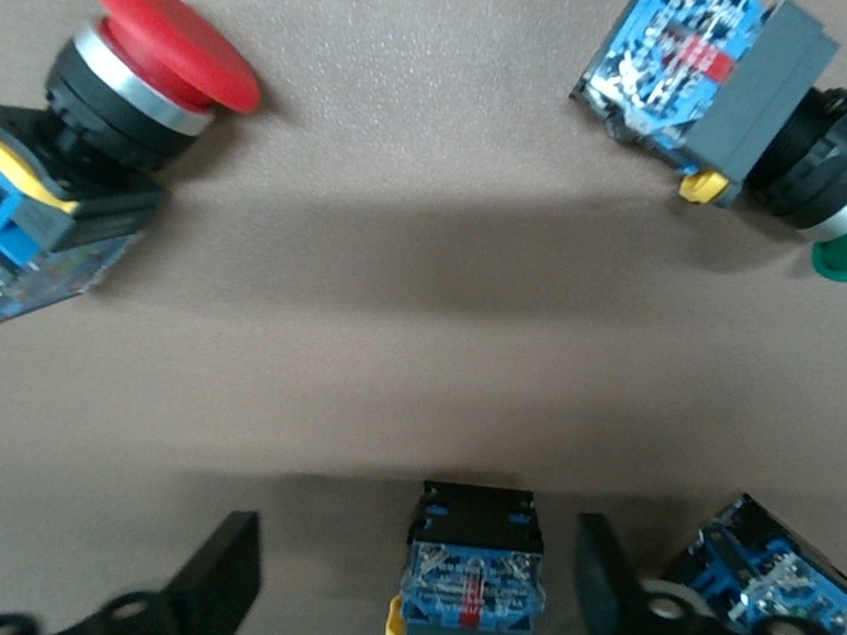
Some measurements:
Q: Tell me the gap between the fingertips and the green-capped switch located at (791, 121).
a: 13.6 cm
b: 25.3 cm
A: a: 13.6 cm
